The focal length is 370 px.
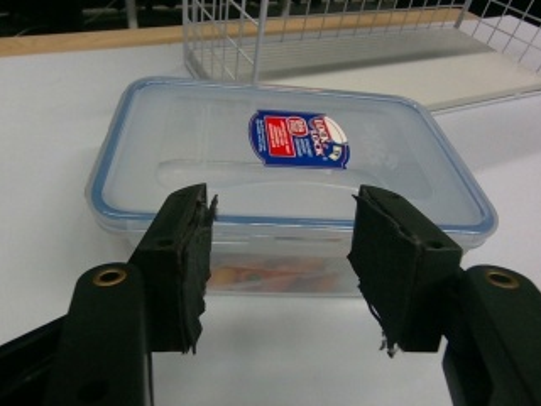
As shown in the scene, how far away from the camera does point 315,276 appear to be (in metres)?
0.207

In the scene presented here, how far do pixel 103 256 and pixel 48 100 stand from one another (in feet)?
0.604

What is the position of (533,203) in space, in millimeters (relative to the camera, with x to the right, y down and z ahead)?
(212, 1, 307)

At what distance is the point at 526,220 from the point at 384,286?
26.6 cm

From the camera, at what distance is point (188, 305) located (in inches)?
3.01

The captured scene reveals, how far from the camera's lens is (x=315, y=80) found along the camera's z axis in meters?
0.370

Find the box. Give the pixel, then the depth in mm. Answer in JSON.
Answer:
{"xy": [288, 170], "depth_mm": 185}

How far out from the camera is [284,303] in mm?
212

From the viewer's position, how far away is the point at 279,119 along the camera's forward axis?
0.664 feet

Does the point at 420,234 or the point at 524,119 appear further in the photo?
the point at 524,119

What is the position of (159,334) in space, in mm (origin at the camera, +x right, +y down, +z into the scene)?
(-23, 27, 75)

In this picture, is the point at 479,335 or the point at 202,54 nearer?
the point at 479,335

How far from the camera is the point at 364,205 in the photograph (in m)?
0.098

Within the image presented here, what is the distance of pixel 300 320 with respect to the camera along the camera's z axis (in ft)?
0.675

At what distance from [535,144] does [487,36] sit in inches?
10.89

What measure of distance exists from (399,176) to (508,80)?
337 mm

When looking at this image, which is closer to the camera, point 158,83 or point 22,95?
point 158,83

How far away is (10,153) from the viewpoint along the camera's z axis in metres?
0.262
